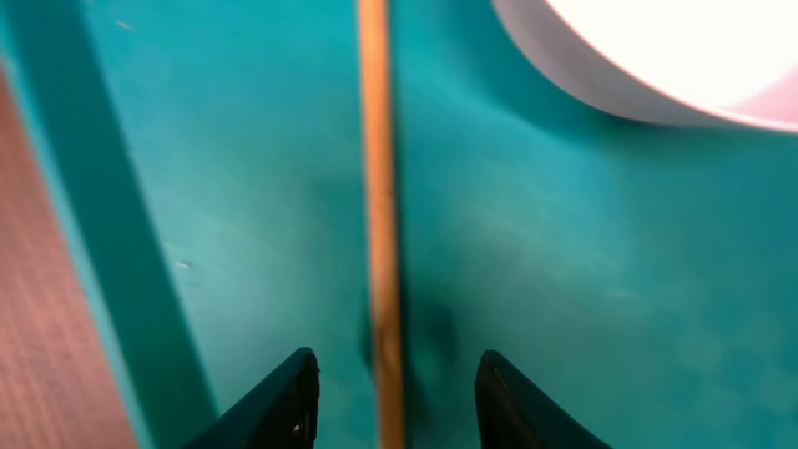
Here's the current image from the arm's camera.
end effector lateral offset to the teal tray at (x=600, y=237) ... 0.059 metres right
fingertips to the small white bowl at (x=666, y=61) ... 0.108 metres
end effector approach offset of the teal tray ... 0.033 metres
